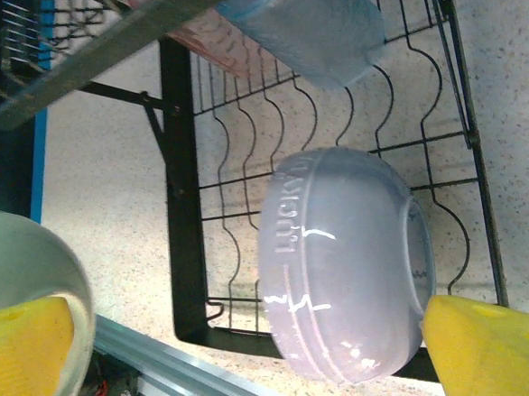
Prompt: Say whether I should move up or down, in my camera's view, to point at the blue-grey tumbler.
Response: up

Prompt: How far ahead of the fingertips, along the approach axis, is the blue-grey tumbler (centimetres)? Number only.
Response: 19.8

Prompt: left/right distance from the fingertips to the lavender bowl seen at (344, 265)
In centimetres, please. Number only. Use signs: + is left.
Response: -4.9

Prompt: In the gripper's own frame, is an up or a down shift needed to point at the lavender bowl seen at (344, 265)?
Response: down

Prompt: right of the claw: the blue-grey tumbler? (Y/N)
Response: Y

